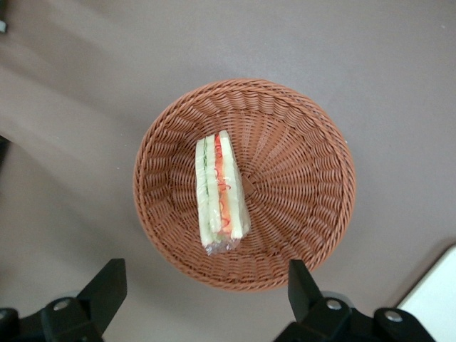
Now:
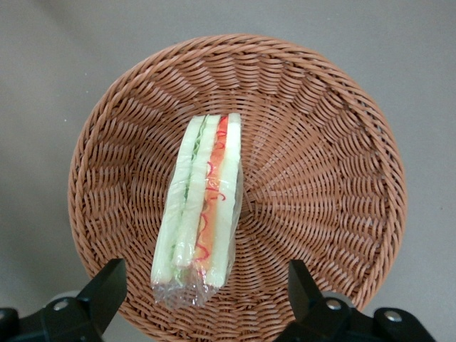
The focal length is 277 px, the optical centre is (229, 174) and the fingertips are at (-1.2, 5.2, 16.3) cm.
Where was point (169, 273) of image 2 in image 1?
[211, 237]
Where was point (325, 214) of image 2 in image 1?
[307, 195]
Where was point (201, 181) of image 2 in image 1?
[213, 181]
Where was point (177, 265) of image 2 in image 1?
[213, 232]
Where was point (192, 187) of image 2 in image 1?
[209, 186]
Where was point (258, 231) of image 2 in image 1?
[264, 200]
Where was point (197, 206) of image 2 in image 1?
[215, 197]
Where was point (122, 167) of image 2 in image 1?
[163, 187]
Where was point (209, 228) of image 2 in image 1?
[225, 207]
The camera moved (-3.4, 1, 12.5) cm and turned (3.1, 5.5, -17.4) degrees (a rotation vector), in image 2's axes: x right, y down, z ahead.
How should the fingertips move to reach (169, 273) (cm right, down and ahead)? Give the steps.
In image 1: (211, 237)
Lens distortion: small
Without the rotation = (211, 237) rotated by (-3.1, -5.5, 17.4) degrees = (163, 241)
Shift in y = 241 - 273 = -32 px
Pixels from centre = 241 - 174 = 67 px
Depth = (focal length * move down - pixels from centre * move ahead) / shift = (277 * 1 - 67 * 12.5) / (-32) = (277 - 837.5) / (-32) = -560.5 / (-32) = 17.5 cm
Right of the camera = (x - centre x) * depth / focal length = (169 - 229) * 17.5 / 277 = -3.8 cm
Down from the camera = (y - centre y) * depth / focal length = (273 - 174) * 17.5 / 277 = 6.3 cm
From the fingertips = (right, down, depth) - fingertips = (-3.8, 6.3, 17.5) - (-1.2, 5.2, 16.3) = (-2.6, 1.1, 1.2) cm
Between the fingers? maybe
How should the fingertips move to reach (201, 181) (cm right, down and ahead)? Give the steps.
In image 1: (213, 181)
Lens distortion: small
Without the rotation = (213, 181) rotated by (-3.1, -5.5, 17.4) degrees = (183, 187)
Shift in x = 183 - 201 = -18 px
Pixels from centre = 183 - 229 = -46 px
Depth = (focal length * move right - pixels from centre * move ahead) / shift = (277 * (-3.4) - (-46) * 12.5) / (-18) = (-941.8 - (-575)) / (-18) = -366.8 / (-18) = 20.4 cm
Right of the camera = (x - centre x) * depth / focal length = (201 - 229) * 20.4 / 277 = -2.1 cm
Down from the camera = (y - centre y) * depth / focal length = (181 - 174) * 20.4 / 277 = 0.5 cm
From the fingertips = (right, down, depth) - fingertips = (-2.1, 0.5, 20.4) - (-1.2, 5.2, 16.3) = (-0.9, -4.7, 4.1) cm
Between the fingers? no
